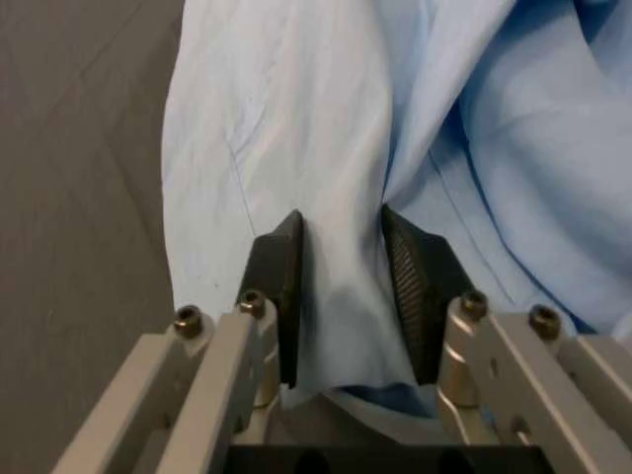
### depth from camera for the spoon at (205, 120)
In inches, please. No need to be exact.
not visible

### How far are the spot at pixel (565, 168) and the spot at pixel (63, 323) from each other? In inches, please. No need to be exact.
12 in

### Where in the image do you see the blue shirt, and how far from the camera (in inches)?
(326, 118), 6 in

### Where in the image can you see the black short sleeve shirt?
no black short sleeve shirt visible

